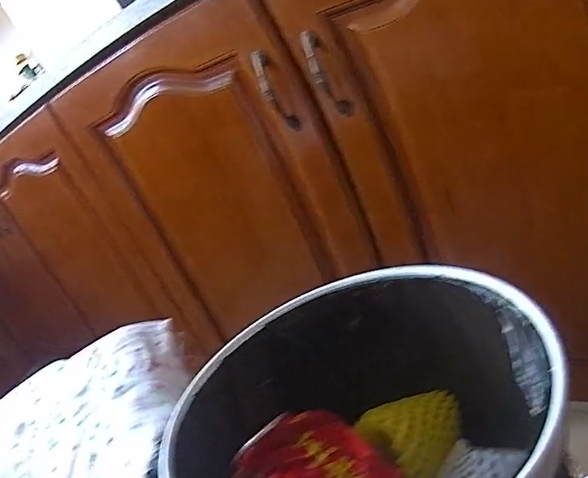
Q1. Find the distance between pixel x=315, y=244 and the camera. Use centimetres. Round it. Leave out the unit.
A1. 69

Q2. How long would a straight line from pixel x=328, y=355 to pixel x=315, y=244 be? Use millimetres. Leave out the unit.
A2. 402

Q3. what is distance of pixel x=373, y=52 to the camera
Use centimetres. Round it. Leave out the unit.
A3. 51

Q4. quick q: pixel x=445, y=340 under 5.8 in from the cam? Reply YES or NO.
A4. NO.

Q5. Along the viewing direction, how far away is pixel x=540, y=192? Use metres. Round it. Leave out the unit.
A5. 0.51

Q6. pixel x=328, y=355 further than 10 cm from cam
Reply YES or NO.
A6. YES.

